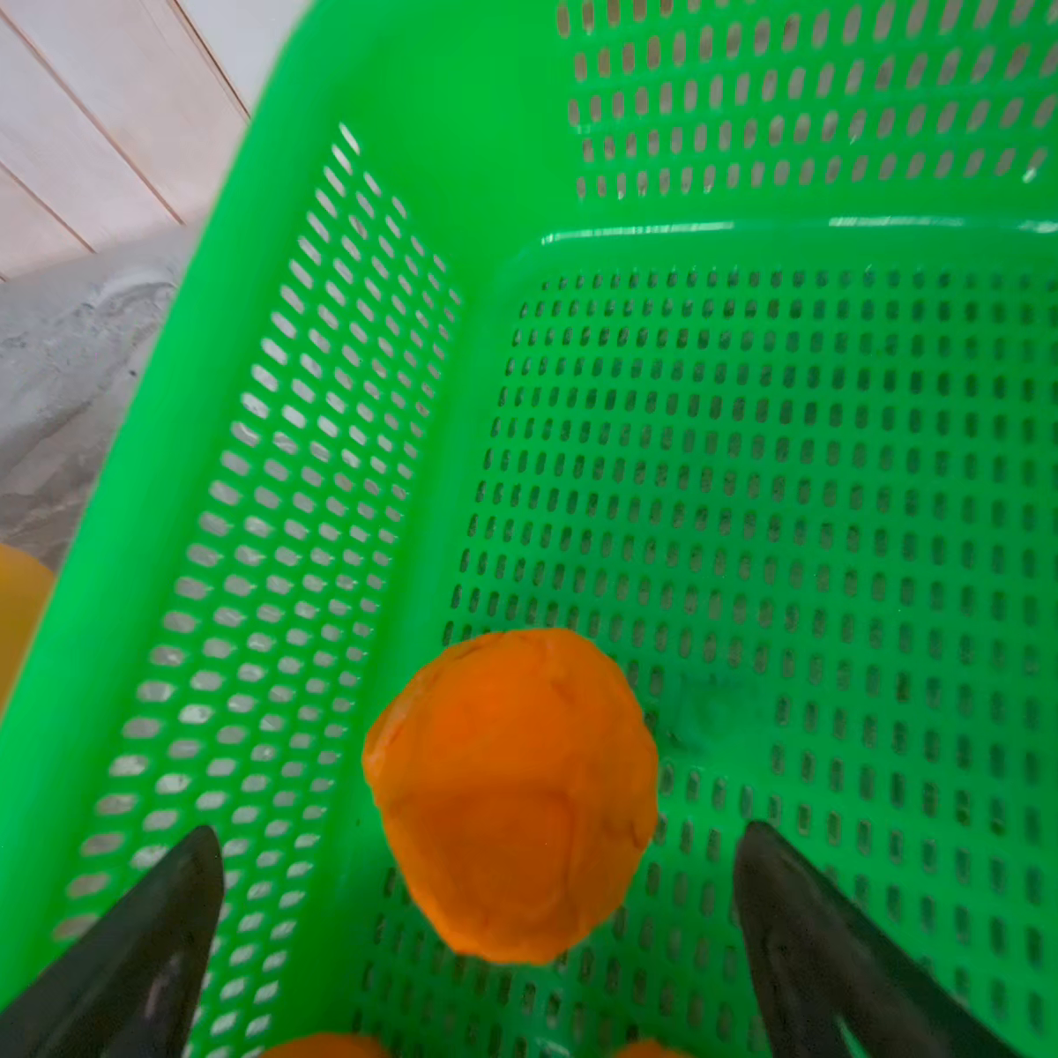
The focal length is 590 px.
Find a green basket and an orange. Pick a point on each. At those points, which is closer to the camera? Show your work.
Green basket: at (809, 346), depth ≈ 17.9 cm
Orange: at (510, 751), depth ≈ 11.5 cm
Compare the depths: 11.5 < 17.9
Answer: orange
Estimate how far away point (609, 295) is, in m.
0.204
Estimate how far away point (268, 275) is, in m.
0.145
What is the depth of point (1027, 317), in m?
0.163
